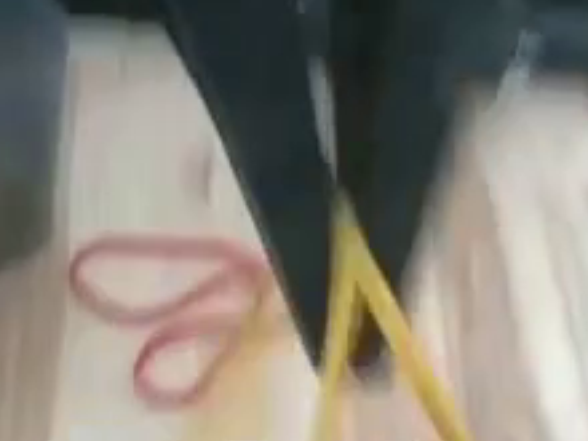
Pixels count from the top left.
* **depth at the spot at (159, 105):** 37.8 cm
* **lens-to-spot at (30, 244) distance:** 30.2 cm
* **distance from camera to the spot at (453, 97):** 11.3 cm
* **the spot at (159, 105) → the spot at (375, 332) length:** 27.5 cm
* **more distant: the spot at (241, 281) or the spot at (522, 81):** The spot at (522, 81)
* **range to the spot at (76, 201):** 33.1 cm
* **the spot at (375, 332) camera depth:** 12.0 cm
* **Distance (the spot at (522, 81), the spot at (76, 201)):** 22.4 cm
